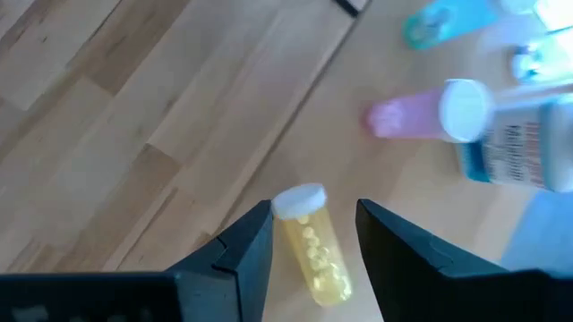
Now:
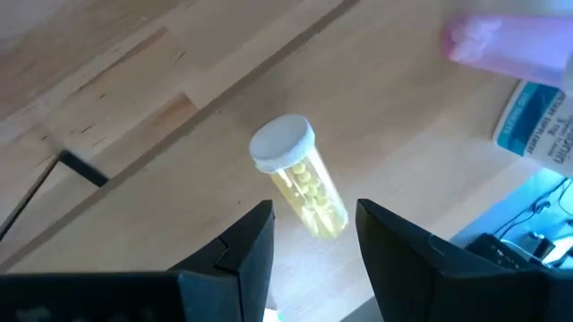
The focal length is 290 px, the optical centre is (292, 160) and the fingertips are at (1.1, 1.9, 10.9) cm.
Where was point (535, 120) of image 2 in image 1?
[480, 152]
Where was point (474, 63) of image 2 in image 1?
[398, 135]
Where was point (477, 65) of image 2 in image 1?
[401, 136]
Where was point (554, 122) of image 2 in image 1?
[495, 149]
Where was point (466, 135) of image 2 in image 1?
[435, 183]
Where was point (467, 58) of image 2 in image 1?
[391, 132]
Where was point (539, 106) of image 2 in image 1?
[476, 141]
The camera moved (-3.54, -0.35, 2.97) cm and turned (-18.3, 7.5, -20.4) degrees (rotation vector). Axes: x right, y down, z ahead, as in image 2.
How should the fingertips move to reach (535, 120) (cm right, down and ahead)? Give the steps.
Match in image 1: (480, 152)
Lens distortion: small
Without the rotation = (480, 152) rotated by (18.3, -7.5, 20.4) degrees = (442, 120)
Disparity in x = 442 − 535 = -93 px
Pixels from centre = 442 − 292 = 150 px
Depth = (focal length × move right − pixels from centre × move ahead) / disparity = (290 × (-3.54) − 150 × 2.97) / (-93) = (-1026.6 − 445.5) / (-93) = -1472.1 / (-93) = 15.8 cm
Right of the camera ≈ 13.4 cm
Down from the camera ≈ -2.3 cm
From the fingertips = (right, down, depth) − fingertips = (13.4, -2.3, 15.8) − (1.1, 1.9, 10.9) = (12.3, -4.2, 4.9) cm
Would the fingertips close on that exact spot? no
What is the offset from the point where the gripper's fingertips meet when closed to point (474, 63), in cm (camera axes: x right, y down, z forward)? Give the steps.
Match in image 1: (398, 135)
Lens distortion: small
Without the rotation = (398, 135) rotated by (18.3, -7.5, 20.4) degrees = (381, 75)
Disparity in x = 381 − 474 = -93 px
Pixels from centre = 381 − 292 = 89 px
Depth = (focal length × move right − pixels from centre × move ahead) / disparity = (290 × (-3.54) − 89 × 2.97) / (-93) = (-1026.6 − 264.33) / (-93) = -1290.93 / (-93) = 13.9 cm
Right of the camera ≈ 8.9 cm
Down from the camera ≈ -4.7 cm
From the fingertips = (right, down, depth) − fingertips = (8.9, -4.7, 13.9) − (1.1, 1.9, 10.9) = (7.8, -6.6, 3.0) cm
Would the fingertips close on that exact spot? no
